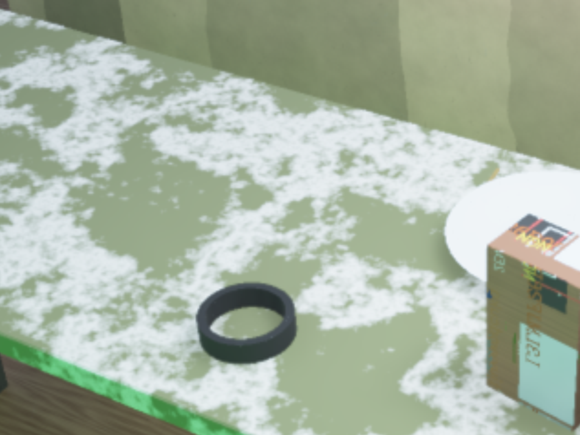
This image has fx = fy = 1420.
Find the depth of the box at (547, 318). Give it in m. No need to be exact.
1.2 metres
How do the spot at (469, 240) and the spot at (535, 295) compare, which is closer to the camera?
the spot at (535, 295)
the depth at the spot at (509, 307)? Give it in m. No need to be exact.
1.2 metres
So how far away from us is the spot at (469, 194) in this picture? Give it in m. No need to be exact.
1.5 metres
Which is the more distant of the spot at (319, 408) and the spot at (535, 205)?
the spot at (535, 205)
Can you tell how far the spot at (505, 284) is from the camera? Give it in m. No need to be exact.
1.2 metres
